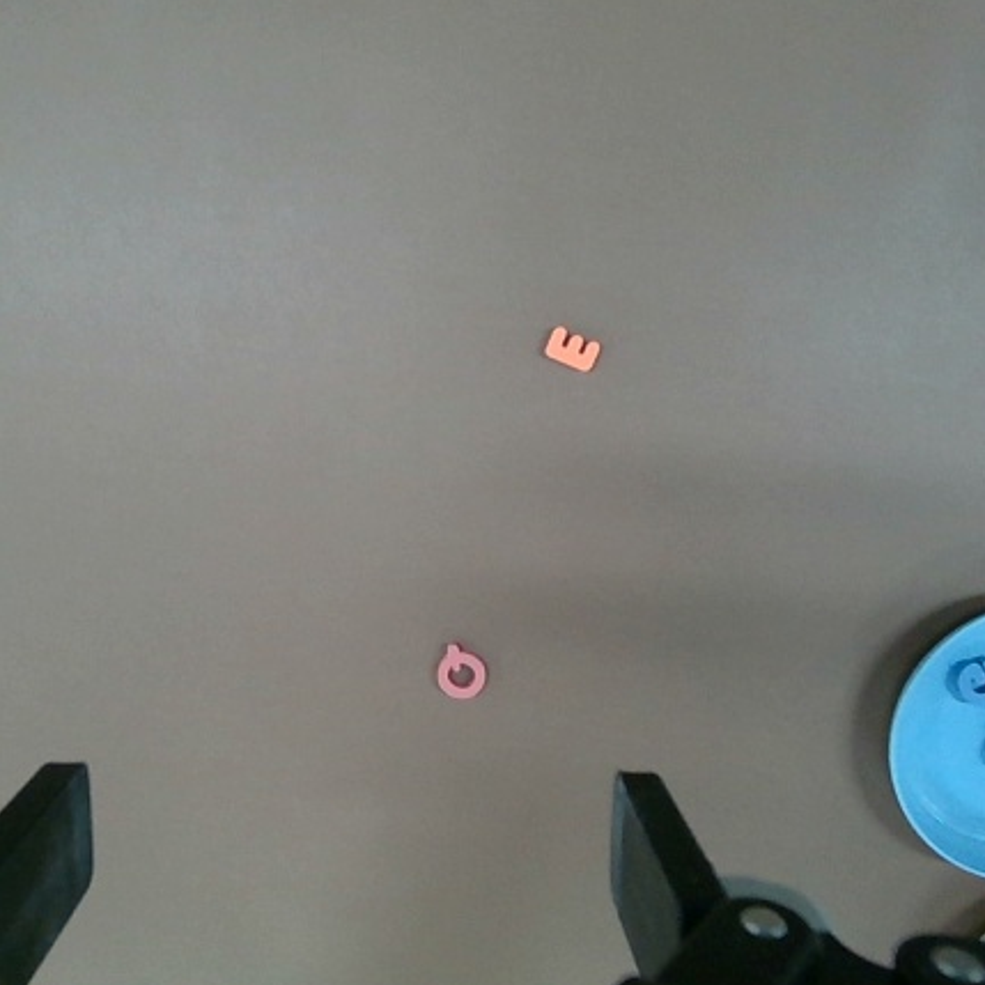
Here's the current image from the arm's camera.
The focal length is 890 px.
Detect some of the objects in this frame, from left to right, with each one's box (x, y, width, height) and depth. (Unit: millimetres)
1. pink letter: [436, 643, 51, 57], 613 mm
2. orange letter: [544, 326, 58, 46], 576 mm

